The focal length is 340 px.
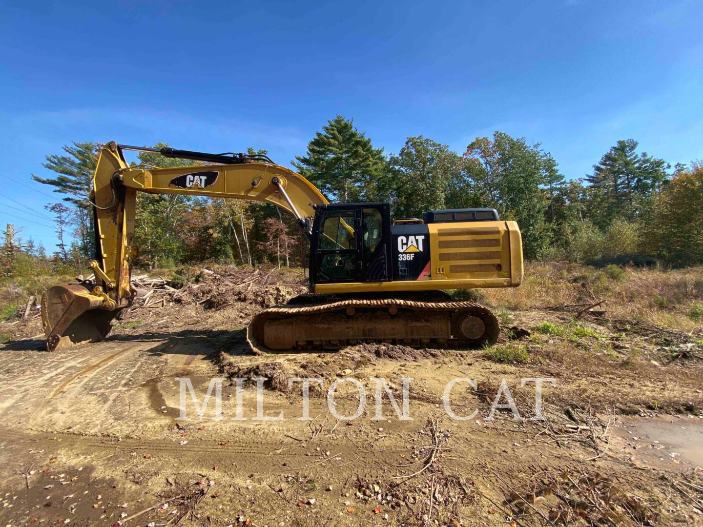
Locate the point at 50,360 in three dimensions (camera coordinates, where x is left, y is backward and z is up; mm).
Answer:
(5644, -6320, -1814)

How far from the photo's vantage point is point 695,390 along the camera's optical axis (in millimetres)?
4242

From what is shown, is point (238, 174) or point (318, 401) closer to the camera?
point (318, 401)

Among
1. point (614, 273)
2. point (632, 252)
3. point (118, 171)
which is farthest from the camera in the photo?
point (632, 252)

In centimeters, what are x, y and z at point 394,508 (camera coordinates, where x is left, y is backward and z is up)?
(-31, -241, -175)

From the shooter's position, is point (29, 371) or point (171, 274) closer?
point (29, 371)

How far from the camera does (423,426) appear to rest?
3535 mm

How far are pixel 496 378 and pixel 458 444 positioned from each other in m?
1.86

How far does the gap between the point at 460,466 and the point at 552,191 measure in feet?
151

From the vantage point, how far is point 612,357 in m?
5.38

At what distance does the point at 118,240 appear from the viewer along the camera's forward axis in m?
6.93

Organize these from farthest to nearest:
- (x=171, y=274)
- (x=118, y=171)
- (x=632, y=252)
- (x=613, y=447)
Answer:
(x=632, y=252) → (x=171, y=274) → (x=118, y=171) → (x=613, y=447)

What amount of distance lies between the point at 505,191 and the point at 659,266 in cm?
1251

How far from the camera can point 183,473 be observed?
2.91 m

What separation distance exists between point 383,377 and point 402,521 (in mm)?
2566

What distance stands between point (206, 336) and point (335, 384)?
4.63 m

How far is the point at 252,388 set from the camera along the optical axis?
4.74m

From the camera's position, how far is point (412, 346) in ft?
20.5

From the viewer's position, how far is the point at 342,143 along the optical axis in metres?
29.0

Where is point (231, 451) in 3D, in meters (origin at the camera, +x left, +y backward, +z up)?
(1.15, -3.24, -1.80)

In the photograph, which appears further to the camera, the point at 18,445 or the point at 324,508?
the point at 18,445

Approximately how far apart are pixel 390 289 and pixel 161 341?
17.7 feet

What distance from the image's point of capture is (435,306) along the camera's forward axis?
5.89m
